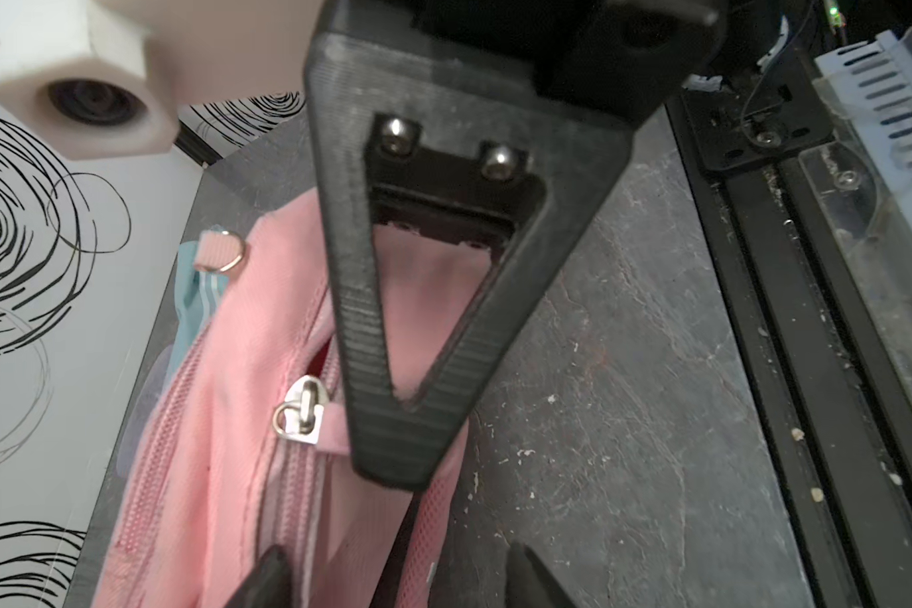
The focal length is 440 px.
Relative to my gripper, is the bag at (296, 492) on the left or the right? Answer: left
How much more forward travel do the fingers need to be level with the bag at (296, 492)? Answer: 0.6 inches
